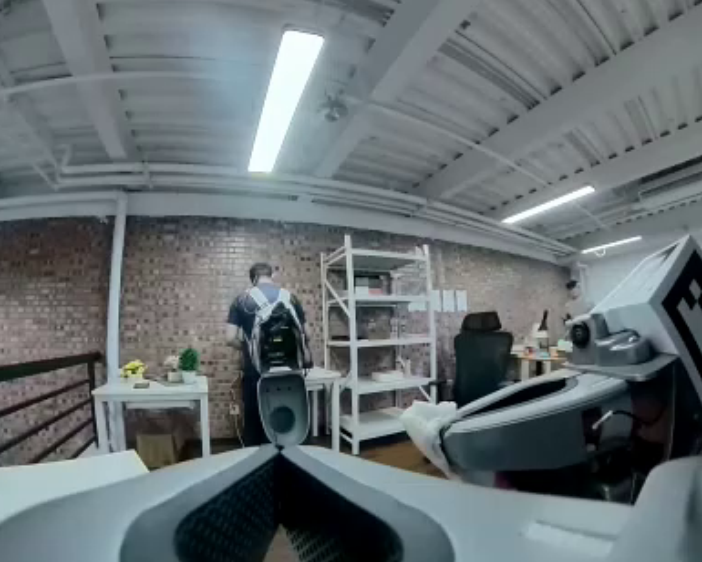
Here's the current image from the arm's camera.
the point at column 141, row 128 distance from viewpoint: 1.87 metres
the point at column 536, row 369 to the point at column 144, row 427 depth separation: 1.50 metres
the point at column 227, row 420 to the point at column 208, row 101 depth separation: 0.40 metres
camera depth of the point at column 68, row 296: 1.72 metres
